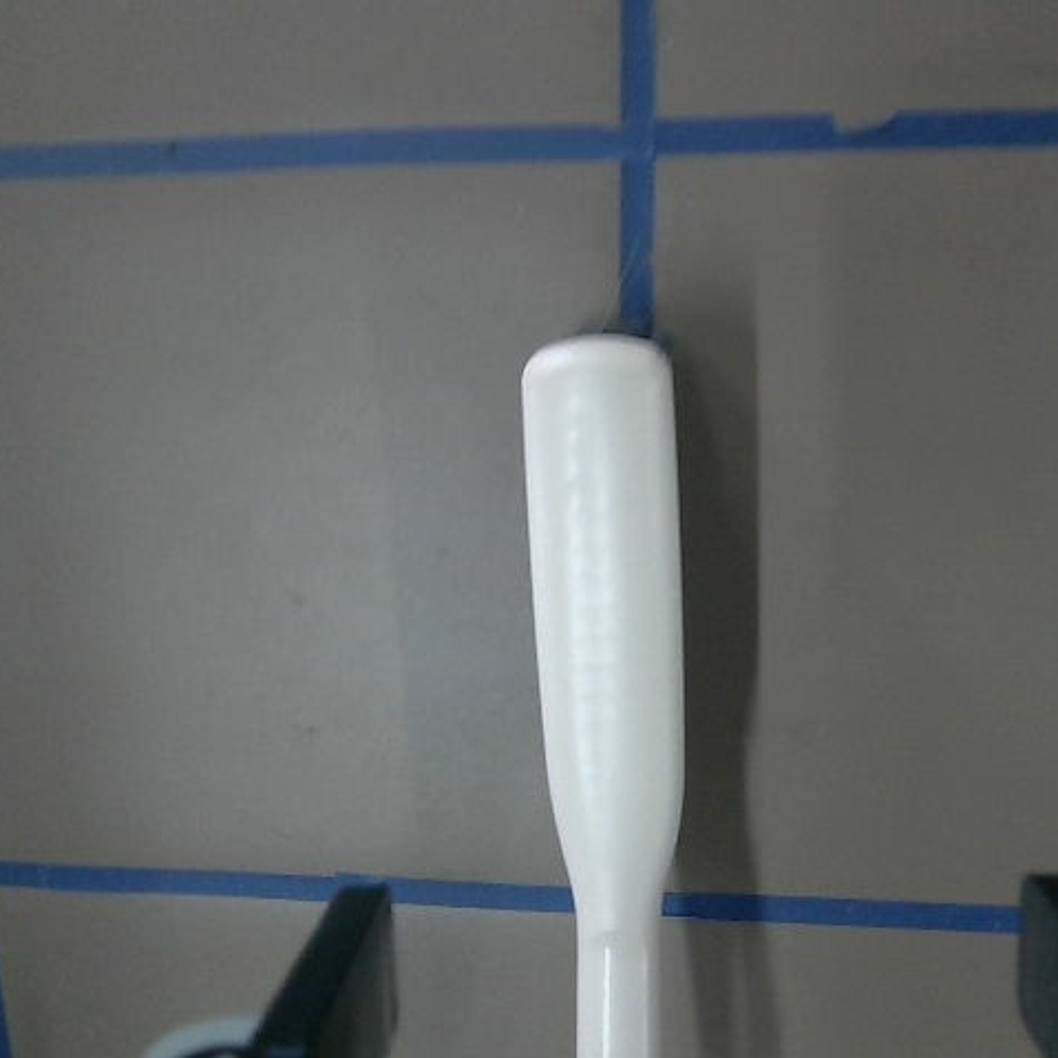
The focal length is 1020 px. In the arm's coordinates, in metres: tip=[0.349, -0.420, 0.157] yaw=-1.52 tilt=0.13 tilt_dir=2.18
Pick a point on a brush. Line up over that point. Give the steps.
Brush: at (606, 641)
Going straight down, the gripper lands at: (722, 636)
Gap right in the picture: about -0.028 m
Gap up in the picture: about 0.013 m
Picture right, in the arm's axes = (cos(yaw), sin(yaw)) = (cos(-1.52), sin(-1.52)) = (0.051, -0.999)
Picture up, in the arm's axes = (-sin(yaw), cos(yaw)) = (0.999, 0.051)
Move = gap right * picture right + gap up * picture up = -0.028 * (0.051, -0.999) + 0.013 * (0.999, 0.051) = (0.012, 0.029) m
New position = tip + move = (0.349, -0.420) + (0.012, 0.029) = (0.361, -0.391) m
Distance to move = sqrt(0.012^2 + 0.029^2) = 0.031 m
Lined up already (within 0.02 m)? 0.031 >= 0.02, so no
